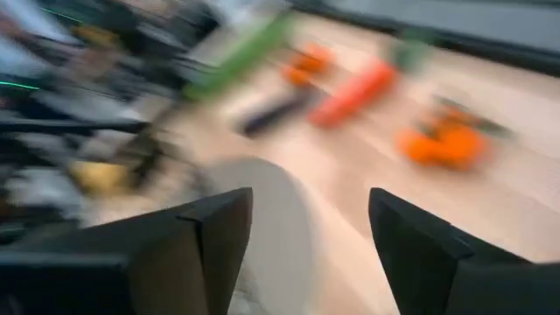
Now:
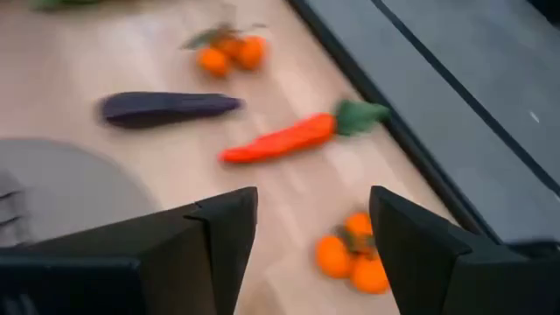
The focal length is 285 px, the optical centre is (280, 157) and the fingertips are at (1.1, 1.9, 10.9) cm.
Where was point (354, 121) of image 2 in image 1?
[414, 58]
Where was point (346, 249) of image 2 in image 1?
[426, 137]
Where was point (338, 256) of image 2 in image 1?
[420, 142]
